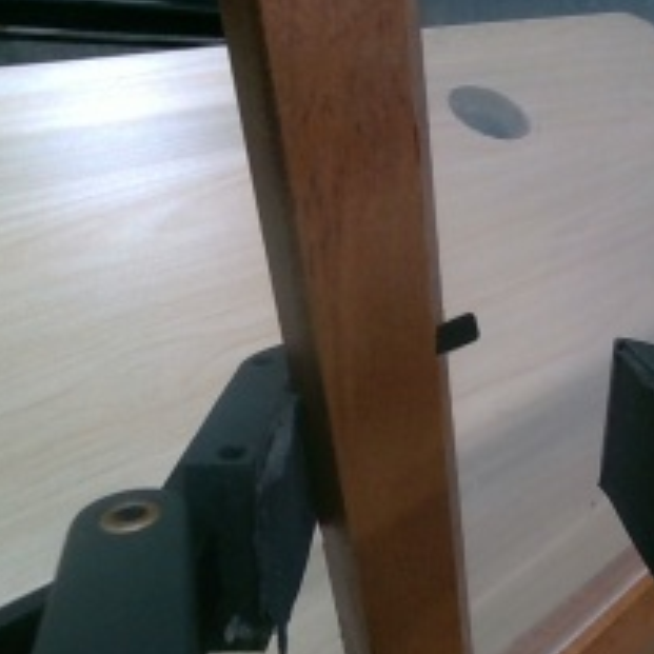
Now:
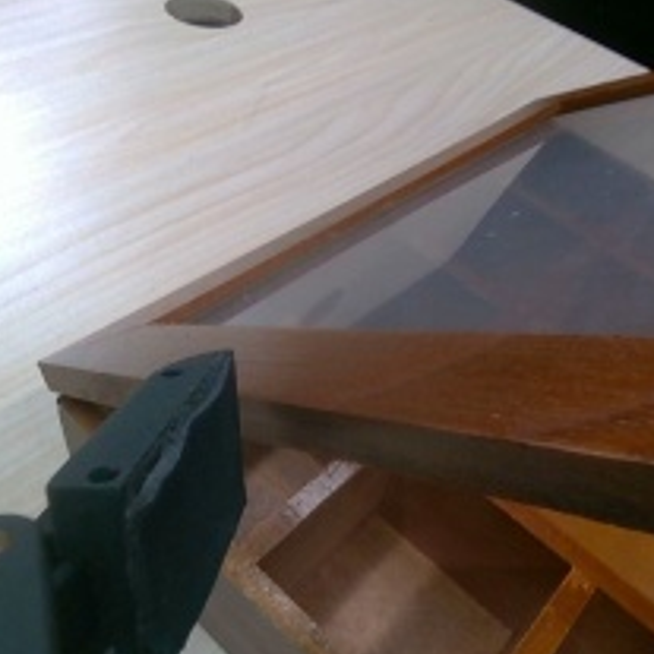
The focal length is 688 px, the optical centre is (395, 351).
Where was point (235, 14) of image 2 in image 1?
[522, 122]
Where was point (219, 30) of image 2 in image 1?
[505, 143]
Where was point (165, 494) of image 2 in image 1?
on the gripper
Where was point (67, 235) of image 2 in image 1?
hidden
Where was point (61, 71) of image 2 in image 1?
hidden
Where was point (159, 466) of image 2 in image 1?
on the gripper
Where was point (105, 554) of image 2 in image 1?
on the gripper
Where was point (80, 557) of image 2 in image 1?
on the gripper
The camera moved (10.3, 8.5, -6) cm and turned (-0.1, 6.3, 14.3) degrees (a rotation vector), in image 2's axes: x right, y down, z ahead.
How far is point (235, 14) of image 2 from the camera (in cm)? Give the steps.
Match in image 1: (522, 122)
Lens distortion: small
Corrected for the turn = (522, 122) rotated by (0.1, -6.3, -14.3) degrees = (386, 108)
Disparity in x = 386 − 235 = 151 px
Pixels from centre = 386 − 395 = -9 px
Depth = (focal length × move right − pixels from centre × move ahead) / disparity = (688 × 10.3 − (-9) × (-6)) / 151 = (7086.4 − 54) / 151 = 7032.4 / 151 = 46.6 cm
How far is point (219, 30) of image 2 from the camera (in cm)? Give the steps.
Match in image 1: (505, 143)
Lens distortion: small
Corrected for the turn = (505, 143) rotated by (0.1, -6.3, -14.3) degrees = (375, 132)
Disparity in x = 375 − 219 = 156 px
Pixels from centre = 375 − 395 = -20 px
Depth = (focal length × move right − pixels from centre × move ahead) / disparity = (688 × 10.3 − (-20) × (-6)) / 156 = (7086.4 − 120) / 156 = 6966.4 / 156 = 44.7 cm
